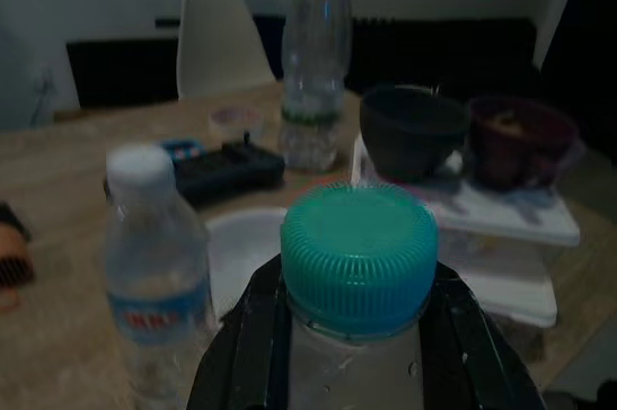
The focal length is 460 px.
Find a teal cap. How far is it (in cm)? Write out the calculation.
Pixel: (359, 252)
Edge pixels: (283, 263), (435, 263)
Apparent size = 435 − 283 = 152 px
Real size ≈ 2.6 cm
Distance from the camera = focal length × real size / apparent size = 460 × 2.6 / 152 = 7.9 cm
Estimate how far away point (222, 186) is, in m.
0.522
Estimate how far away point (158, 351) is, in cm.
26.5
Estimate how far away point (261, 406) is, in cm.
6.4
